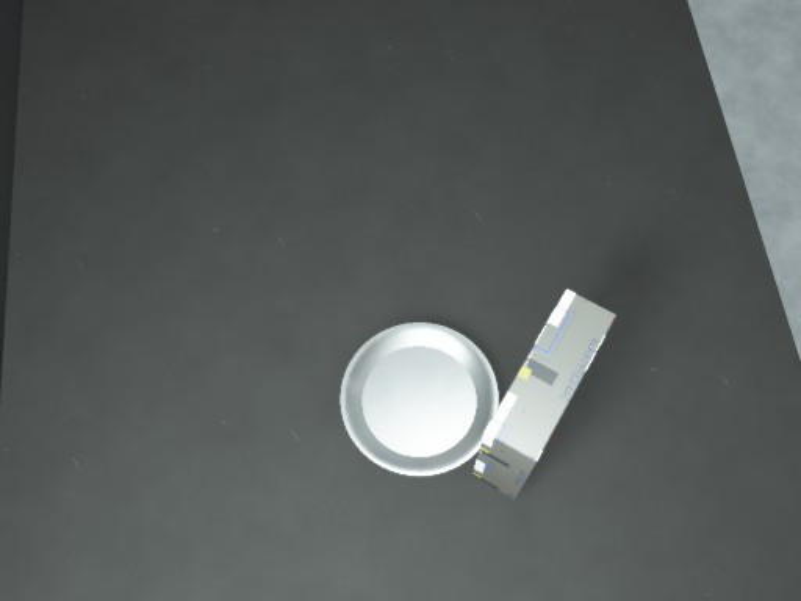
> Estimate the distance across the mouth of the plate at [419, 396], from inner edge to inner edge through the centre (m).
0.144
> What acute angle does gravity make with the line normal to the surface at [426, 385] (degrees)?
0
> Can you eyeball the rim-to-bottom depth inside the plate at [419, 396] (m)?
0.012
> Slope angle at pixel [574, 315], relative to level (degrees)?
0
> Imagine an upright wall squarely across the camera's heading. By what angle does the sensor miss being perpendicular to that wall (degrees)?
22
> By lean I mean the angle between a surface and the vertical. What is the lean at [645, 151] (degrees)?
90
